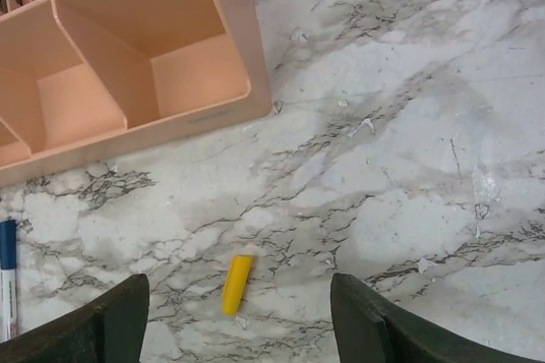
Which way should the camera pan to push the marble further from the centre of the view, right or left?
Left

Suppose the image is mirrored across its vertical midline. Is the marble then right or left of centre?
Left

